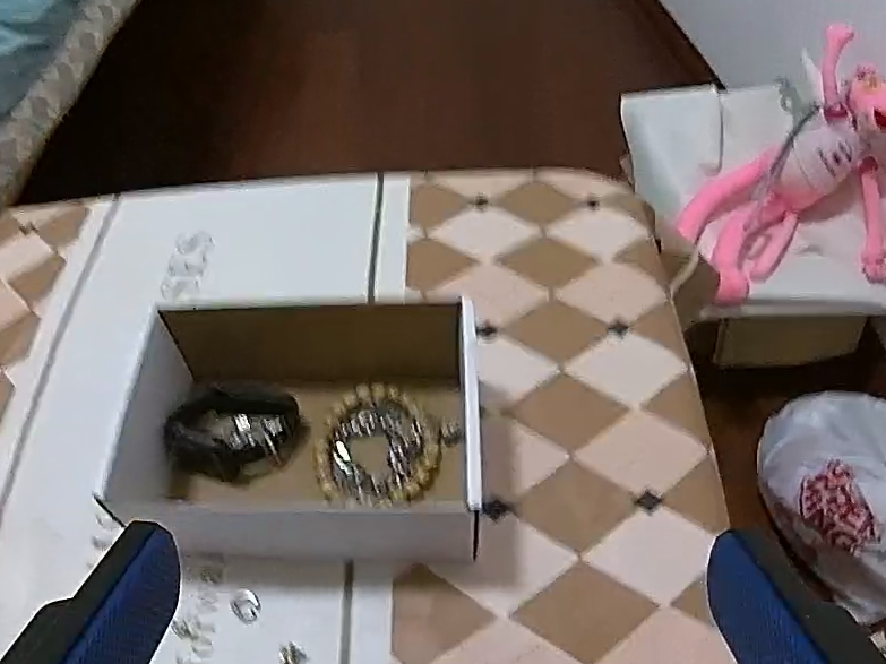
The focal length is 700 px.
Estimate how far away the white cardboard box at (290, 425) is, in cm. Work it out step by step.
Real span ≈ 13.4 cm
Edges: (289, 304), (293, 558)
Span in the image = √((293 - 289)² + (558 - 304)²) = 254 px
Depth = focal length × real span / span in the image = 700 × 13.4 / 254 = 36.9 cm
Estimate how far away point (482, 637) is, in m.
0.320
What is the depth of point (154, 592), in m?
0.098
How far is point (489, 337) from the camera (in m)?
0.435
